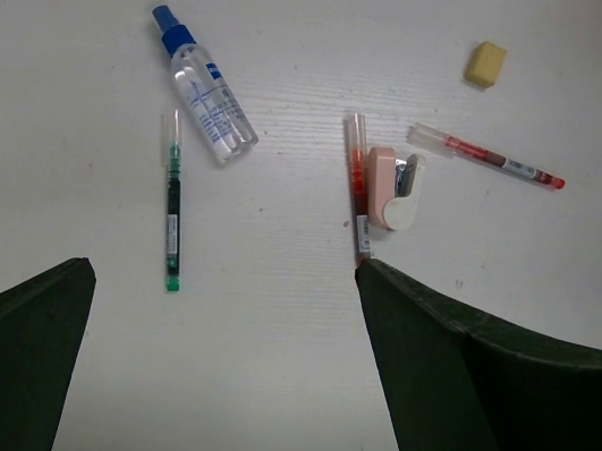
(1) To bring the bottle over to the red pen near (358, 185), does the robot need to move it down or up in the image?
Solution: down
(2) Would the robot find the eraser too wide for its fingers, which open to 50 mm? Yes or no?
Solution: no
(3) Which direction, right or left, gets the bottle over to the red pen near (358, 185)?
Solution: right
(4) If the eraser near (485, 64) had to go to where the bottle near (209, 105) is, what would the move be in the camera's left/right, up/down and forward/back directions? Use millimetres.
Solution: 229 mm left, 46 mm down, 40 mm back
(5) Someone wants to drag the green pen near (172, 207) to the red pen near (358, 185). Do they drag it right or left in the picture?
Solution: right
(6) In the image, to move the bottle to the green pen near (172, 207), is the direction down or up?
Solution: down
